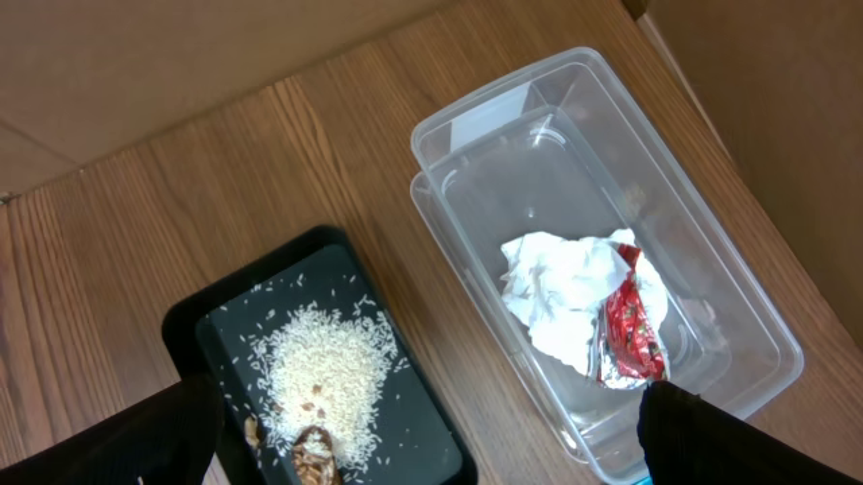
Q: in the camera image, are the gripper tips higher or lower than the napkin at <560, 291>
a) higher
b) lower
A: b) lower
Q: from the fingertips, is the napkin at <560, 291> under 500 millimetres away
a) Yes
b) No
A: a) Yes
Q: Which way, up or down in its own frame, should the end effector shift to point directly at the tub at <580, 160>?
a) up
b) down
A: b) down
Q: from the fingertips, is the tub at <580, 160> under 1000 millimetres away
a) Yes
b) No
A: a) Yes
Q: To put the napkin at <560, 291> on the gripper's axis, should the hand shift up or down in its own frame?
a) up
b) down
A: b) down
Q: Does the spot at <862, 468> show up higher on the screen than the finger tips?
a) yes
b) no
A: b) no
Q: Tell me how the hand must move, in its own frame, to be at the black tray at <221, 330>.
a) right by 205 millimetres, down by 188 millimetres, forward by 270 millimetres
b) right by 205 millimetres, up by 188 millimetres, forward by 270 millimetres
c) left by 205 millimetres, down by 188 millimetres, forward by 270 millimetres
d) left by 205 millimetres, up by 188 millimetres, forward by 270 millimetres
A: c) left by 205 millimetres, down by 188 millimetres, forward by 270 millimetres
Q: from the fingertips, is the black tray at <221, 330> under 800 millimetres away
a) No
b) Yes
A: b) Yes
